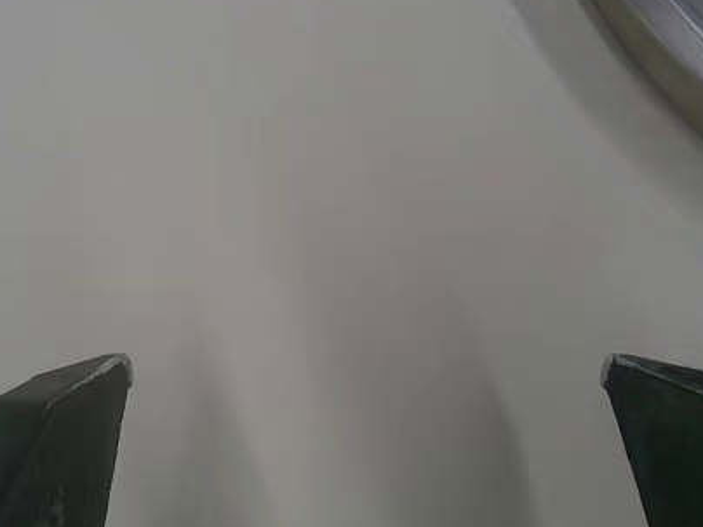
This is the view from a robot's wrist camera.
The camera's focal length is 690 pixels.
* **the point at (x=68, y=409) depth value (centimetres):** 7.4
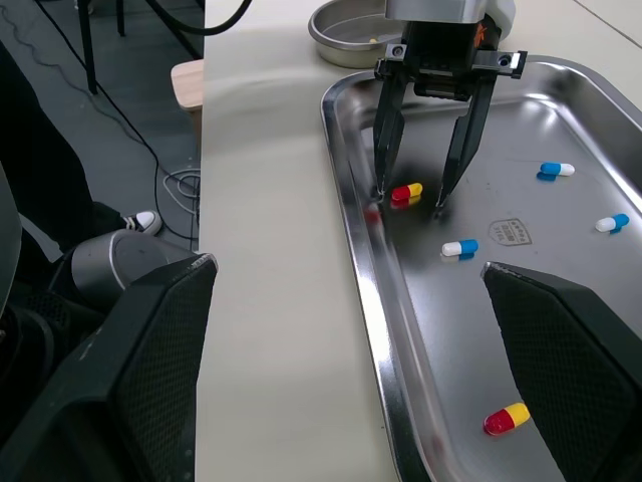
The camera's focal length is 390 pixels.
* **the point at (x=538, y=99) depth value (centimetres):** 30.5
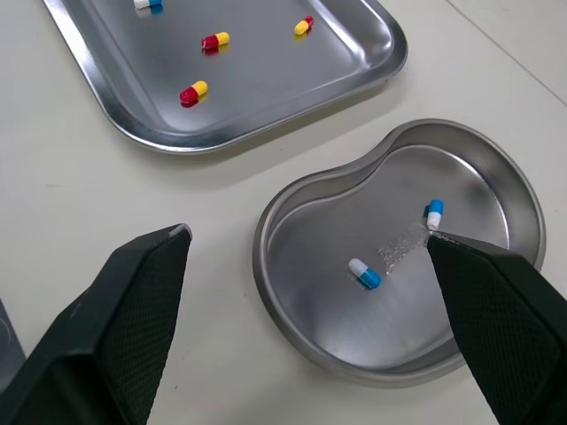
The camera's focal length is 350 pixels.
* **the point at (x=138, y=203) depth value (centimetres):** 18.3
